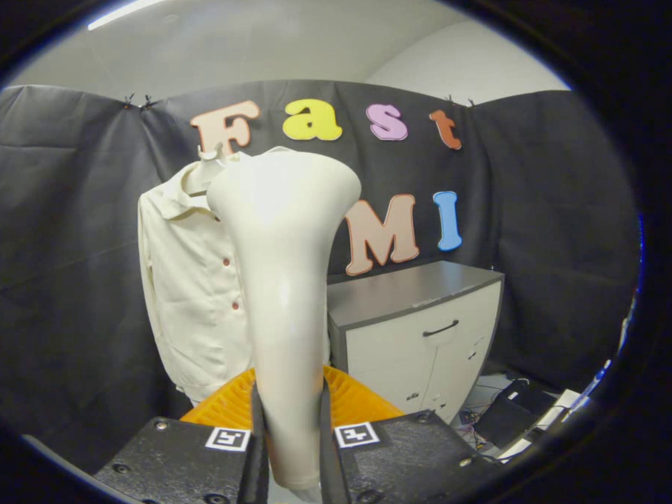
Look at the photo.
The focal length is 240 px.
### Using depth, how far is the spot at (456, 400) from the spot at (352, 328)? Give it in millimeters.
655 millimetres

### So how far away from us is the spot at (417, 304) in this picture? Give it in millimeters.
512 millimetres

### does the spot at (361, 283) sit closer to the lens than the spot at (352, 328) does
No

